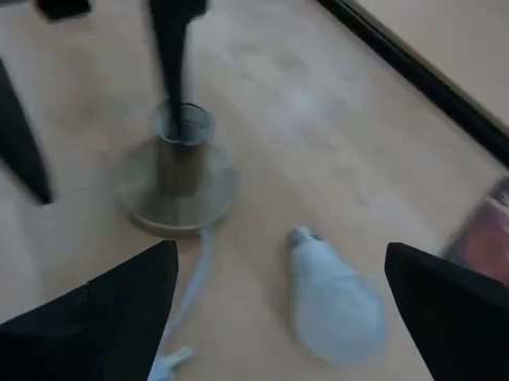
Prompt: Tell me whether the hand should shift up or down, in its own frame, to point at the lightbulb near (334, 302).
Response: Down.

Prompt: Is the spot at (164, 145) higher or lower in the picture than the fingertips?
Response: Higher.

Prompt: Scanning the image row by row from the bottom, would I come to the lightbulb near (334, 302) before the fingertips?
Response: Yes.

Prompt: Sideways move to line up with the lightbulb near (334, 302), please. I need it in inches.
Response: Right: 2.0 in.

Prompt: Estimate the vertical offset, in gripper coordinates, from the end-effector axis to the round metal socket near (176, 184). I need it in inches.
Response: Down: 1.2 in.

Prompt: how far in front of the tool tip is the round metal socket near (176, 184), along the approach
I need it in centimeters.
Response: Approx. 14.9 cm.

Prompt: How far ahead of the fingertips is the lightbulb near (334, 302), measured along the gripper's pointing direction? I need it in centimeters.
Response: Approx. 11.7 cm.

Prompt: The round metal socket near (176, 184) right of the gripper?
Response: No.

